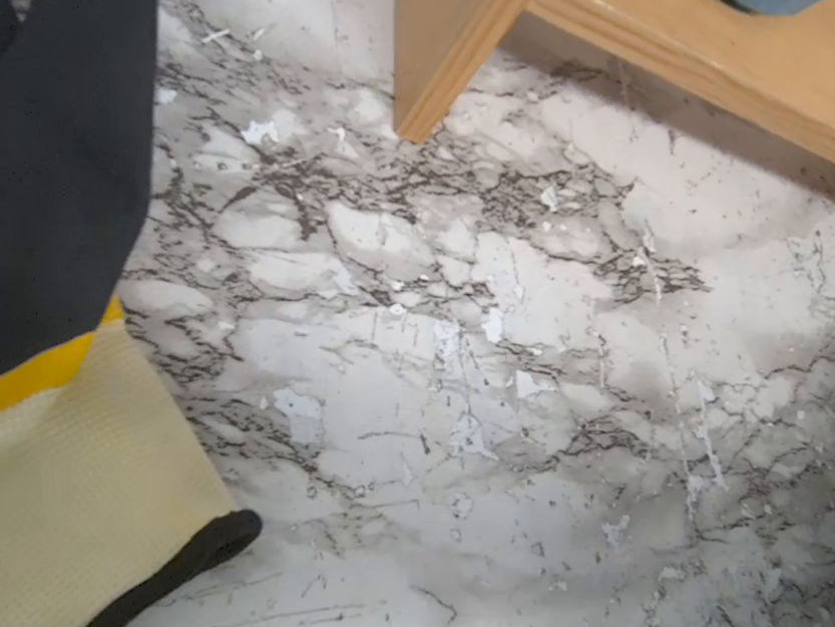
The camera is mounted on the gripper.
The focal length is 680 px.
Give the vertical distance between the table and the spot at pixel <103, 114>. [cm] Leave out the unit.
3.6

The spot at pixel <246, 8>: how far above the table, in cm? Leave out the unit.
0.0

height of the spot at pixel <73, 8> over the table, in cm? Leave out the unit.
4.0

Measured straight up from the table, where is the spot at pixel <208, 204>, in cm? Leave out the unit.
0.0

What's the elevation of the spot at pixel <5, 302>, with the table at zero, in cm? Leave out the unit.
2.4

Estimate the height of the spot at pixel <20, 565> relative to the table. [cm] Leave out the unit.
2.0

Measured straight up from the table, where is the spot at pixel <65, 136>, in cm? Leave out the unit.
3.3

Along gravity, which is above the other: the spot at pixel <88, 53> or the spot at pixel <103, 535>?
spot at pixel <88, 53>

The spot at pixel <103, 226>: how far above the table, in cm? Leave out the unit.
3.0

